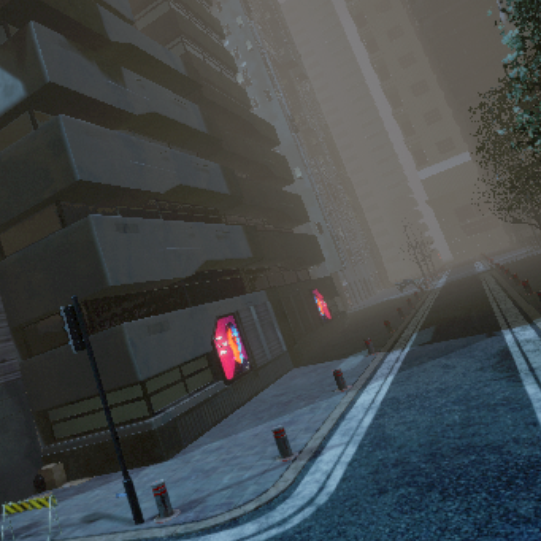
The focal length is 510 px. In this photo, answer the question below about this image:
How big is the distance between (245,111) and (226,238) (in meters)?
14.0

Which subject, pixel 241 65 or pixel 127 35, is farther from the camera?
pixel 241 65

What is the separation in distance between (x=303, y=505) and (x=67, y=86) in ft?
40.5

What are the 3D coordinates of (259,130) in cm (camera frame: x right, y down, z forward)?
(-91, -915, 3296)

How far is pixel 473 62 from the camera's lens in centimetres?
6663

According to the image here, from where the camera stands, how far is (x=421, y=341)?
1902 cm

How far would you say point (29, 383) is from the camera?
13.7m

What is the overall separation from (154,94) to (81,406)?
11945 mm

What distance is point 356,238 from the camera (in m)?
73.3

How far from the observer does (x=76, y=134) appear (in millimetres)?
13362

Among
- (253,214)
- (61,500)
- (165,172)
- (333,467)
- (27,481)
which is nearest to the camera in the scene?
(333,467)

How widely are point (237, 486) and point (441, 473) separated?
3425 millimetres

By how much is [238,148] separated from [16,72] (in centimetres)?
1541

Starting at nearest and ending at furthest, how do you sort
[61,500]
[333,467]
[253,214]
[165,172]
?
[333,467]
[61,500]
[165,172]
[253,214]

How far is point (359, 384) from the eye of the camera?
14706 mm

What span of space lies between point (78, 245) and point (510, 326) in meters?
12.9

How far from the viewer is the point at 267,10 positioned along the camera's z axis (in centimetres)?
7131

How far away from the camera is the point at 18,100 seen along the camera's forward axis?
44.0 ft

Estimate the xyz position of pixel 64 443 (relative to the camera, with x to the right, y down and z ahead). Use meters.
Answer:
(-5.71, 4.74, 13.43)

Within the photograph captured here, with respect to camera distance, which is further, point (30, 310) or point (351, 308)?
point (351, 308)

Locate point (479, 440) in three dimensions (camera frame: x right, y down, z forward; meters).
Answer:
(2.92, 2.43, 8.16)

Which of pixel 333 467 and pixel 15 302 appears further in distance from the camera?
pixel 15 302

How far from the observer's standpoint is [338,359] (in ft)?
67.9
